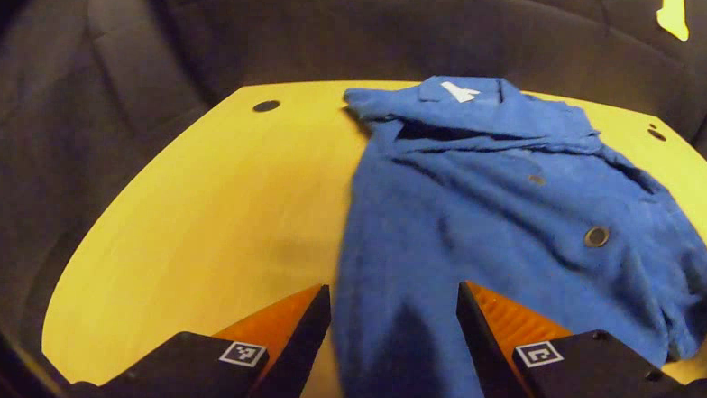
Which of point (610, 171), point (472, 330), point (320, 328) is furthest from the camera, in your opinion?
point (610, 171)

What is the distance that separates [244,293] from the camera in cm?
21.6

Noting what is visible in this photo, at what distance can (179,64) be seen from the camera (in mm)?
615

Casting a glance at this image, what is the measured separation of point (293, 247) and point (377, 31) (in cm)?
50.7

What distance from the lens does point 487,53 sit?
483 mm

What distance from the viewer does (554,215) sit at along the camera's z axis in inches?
8.93

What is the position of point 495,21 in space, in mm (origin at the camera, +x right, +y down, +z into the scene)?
(271, -405, 420)

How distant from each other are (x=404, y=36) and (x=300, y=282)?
0.543m

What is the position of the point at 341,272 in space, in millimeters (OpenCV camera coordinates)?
(-11, 67, 226)

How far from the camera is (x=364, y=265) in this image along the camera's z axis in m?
0.229

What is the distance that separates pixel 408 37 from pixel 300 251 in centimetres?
51.2

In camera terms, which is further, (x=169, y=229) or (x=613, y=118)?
(x=613, y=118)

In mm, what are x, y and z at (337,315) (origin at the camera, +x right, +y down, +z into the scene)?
(-14, 98, 198)

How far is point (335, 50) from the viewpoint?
545mm

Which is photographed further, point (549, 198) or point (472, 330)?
point (549, 198)

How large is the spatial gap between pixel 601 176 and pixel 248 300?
42.8 cm

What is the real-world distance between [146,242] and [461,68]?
0.652 metres

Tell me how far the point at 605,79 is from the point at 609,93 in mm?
48

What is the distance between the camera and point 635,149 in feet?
1.084

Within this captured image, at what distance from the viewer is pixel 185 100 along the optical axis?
69.7 cm

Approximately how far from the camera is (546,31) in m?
0.398

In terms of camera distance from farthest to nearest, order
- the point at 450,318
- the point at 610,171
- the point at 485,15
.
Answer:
1. the point at 485,15
2. the point at 610,171
3. the point at 450,318

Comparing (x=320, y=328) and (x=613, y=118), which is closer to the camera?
(x=320, y=328)
